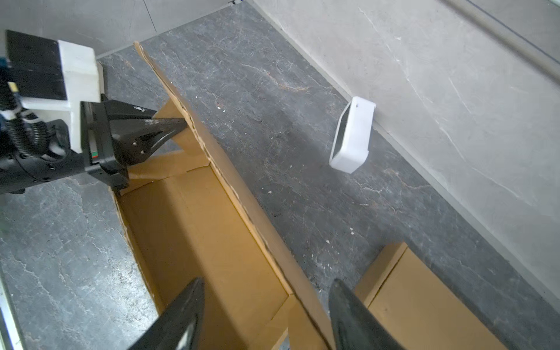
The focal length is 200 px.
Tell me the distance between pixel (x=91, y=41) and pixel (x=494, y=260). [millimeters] 1012mm.
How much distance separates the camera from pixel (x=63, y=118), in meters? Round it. 0.19m.
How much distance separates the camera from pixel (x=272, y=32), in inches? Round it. 22in.
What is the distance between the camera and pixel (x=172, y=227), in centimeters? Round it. 33cm.
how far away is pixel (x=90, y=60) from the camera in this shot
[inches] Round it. 6in.
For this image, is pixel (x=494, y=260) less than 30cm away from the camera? Nope.
